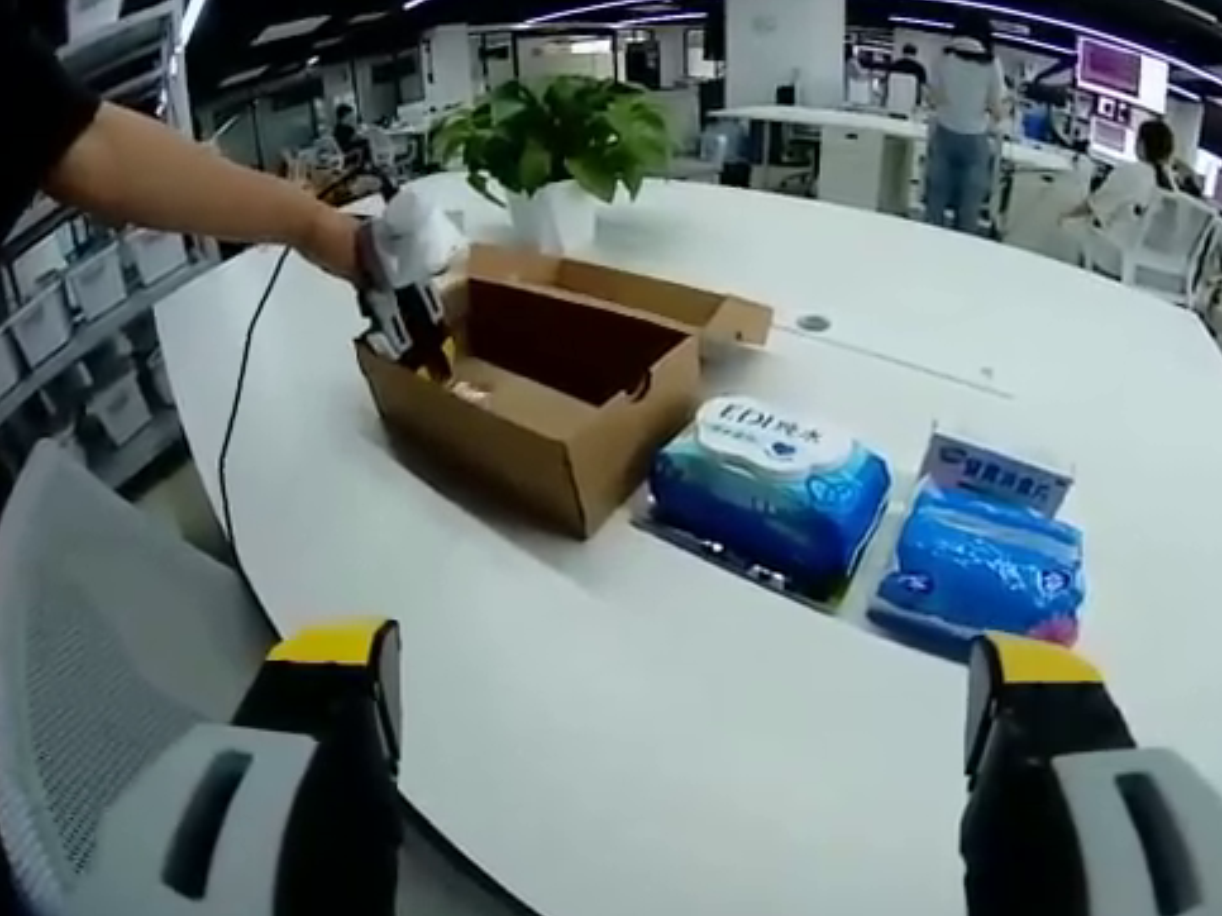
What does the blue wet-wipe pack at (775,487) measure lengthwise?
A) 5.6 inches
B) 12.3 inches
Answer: A
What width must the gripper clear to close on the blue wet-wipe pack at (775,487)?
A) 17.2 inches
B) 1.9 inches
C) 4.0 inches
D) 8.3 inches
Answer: C
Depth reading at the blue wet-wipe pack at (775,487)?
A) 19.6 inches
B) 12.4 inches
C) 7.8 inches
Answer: B
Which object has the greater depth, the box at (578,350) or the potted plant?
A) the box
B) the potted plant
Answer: B
